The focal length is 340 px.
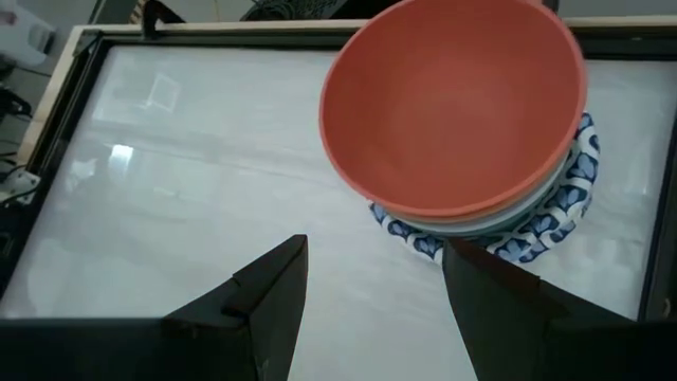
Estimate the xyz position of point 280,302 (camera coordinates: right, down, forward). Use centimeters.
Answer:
(-1.4, 2.4, 7.6)

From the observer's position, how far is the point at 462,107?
0.824ft

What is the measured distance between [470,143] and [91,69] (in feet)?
2.574

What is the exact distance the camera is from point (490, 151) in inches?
9.20

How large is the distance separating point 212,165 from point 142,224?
149 millimetres

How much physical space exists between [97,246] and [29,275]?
0.185 meters

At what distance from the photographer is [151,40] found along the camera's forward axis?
0.629 m

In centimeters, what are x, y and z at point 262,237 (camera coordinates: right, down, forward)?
(-9.8, 5.2, 41.5)

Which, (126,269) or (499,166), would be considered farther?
(126,269)

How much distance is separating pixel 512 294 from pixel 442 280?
26.4 cm

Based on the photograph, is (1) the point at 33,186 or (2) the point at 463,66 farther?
(1) the point at 33,186

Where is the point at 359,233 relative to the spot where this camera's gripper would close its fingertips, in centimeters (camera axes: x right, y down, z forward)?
(0.5, 2.3, 25.7)

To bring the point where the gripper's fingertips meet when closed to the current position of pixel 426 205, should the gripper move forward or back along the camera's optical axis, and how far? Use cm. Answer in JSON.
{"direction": "forward", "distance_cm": 11.2}

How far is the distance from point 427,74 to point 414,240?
12.9 centimetres

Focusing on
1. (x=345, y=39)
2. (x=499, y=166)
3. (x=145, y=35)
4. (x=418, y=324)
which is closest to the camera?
(x=499, y=166)

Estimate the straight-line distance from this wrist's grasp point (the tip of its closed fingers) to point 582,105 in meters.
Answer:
0.134

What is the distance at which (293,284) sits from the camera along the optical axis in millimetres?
87

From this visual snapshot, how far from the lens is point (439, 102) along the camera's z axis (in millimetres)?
257

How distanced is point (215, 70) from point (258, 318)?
0.560 m

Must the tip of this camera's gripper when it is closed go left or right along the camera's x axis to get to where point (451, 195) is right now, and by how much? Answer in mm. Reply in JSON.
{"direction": "right", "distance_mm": 59}

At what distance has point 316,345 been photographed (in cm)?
35.4

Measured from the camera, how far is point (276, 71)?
48.4 cm

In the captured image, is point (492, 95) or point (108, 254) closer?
point (492, 95)

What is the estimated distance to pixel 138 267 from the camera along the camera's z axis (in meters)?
0.496

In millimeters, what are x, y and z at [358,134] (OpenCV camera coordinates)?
(9, -41, 243)

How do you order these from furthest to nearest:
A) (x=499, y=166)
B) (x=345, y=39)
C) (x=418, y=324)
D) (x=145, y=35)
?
(x=145, y=35)
(x=345, y=39)
(x=418, y=324)
(x=499, y=166)

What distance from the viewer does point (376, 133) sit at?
25.2 centimetres
